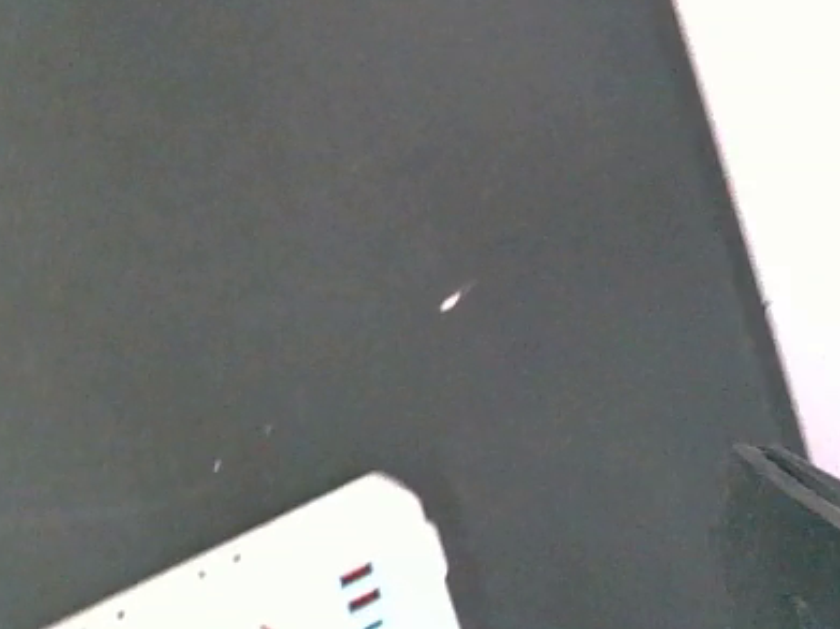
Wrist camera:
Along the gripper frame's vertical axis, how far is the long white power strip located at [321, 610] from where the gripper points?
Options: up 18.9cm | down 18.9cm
down 18.9cm
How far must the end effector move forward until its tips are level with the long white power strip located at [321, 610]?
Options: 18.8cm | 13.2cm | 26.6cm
13.2cm
